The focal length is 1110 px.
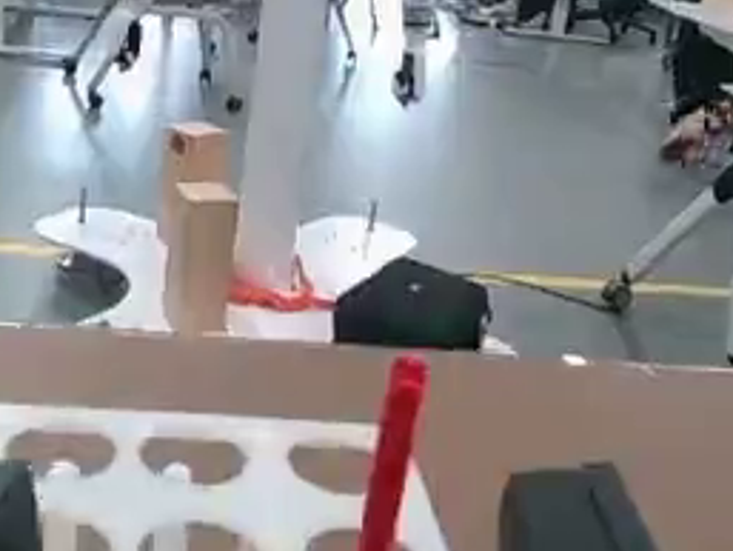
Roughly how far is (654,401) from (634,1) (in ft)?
21.520

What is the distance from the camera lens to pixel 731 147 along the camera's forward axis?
4.231m

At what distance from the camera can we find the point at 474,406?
490mm

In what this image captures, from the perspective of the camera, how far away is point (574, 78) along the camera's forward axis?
5.380 meters

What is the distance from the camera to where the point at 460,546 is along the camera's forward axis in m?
0.396

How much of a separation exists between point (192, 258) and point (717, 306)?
1.445 metres

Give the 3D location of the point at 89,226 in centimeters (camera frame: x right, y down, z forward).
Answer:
(-59.8, -10.8, 238.2)

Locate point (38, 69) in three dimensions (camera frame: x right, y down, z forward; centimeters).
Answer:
(-125.5, -78.6, 413.4)

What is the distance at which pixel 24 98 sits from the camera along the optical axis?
3.713 m

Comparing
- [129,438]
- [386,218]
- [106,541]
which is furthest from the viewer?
[386,218]

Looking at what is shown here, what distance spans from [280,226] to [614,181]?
1.865 m

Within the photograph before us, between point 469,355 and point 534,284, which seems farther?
point 534,284

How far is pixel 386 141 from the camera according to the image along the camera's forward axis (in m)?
3.813

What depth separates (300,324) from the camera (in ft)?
6.691

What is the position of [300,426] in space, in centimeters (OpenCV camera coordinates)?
(-1.5, 3.5, 26.4)

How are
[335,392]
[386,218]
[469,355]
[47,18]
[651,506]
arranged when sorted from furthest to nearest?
1. [47,18]
2. [386,218]
3. [469,355]
4. [335,392]
5. [651,506]

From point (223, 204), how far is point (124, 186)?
123.0cm

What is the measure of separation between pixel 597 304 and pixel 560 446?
225.7 cm

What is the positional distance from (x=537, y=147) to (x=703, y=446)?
3.631 metres

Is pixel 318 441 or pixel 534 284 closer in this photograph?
pixel 318 441

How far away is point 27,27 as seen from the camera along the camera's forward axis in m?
4.802

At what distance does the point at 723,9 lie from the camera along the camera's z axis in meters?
2.315
